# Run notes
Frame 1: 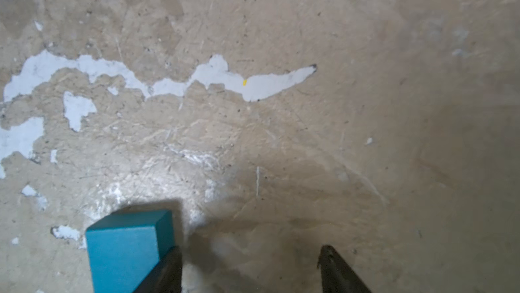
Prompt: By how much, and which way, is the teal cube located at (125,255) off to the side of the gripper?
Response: 1.9 inches left

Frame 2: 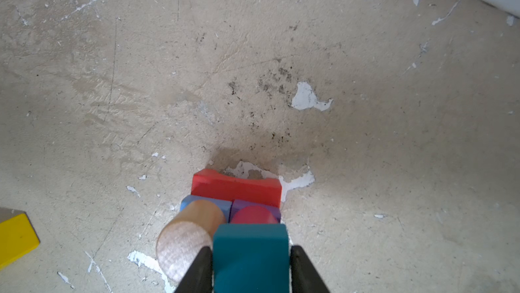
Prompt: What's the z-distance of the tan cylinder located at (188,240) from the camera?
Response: 4.1 inches

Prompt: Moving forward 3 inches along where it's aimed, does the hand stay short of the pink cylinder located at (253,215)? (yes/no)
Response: no

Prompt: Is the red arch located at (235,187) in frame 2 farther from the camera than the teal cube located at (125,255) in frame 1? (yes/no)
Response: yes

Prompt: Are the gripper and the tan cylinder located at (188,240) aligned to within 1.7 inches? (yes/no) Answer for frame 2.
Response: yes

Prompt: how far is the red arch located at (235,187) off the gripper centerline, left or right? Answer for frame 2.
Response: 0.3 inches left

